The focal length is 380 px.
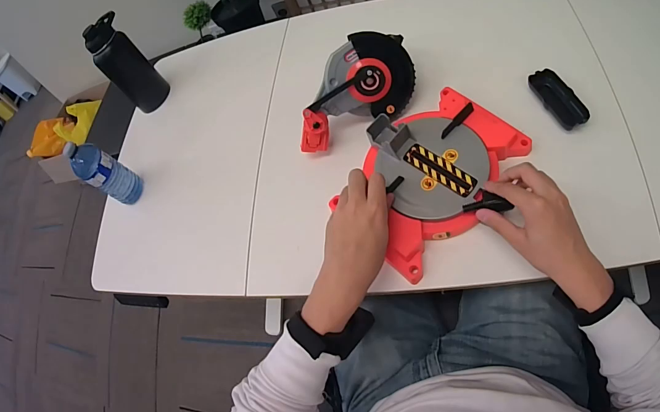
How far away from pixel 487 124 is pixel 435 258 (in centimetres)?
20.1

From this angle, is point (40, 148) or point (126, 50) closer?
point (126, 50)

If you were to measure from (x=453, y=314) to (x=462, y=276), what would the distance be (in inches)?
8.87

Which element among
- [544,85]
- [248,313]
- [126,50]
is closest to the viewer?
[544,85]

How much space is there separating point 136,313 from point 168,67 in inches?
48.54

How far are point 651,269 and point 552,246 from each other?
1.14 metres

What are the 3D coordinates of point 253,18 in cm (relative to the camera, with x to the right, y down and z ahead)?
(-31.1, -69.6, 128.9)

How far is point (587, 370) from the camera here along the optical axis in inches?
18.86

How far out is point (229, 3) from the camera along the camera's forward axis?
1.21m

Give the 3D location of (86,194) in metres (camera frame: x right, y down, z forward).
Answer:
(-1.559, -0.074, 2.051)

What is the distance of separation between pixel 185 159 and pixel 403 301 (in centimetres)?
49.5

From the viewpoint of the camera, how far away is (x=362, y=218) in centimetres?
42.1

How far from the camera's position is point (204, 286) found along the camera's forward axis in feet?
1.95

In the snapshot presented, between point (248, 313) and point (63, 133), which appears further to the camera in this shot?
point (63, 133)

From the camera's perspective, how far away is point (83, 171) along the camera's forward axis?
1.977 ft

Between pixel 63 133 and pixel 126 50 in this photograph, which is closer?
pixel 126 50

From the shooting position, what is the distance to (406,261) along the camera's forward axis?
461 mm

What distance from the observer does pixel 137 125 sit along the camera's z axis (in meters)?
0.83

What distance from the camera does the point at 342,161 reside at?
59.5 cm

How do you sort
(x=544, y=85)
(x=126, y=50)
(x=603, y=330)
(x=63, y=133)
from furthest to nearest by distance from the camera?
(x=63, y=133) → (x=126, y=50) → (x=544, y=85) → (x=603, y=330)

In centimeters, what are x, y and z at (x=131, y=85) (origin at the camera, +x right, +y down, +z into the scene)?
(-46.7, -27.0, 75.9)

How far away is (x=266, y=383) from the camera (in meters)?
0.40

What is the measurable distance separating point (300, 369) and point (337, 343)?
5.3 cm
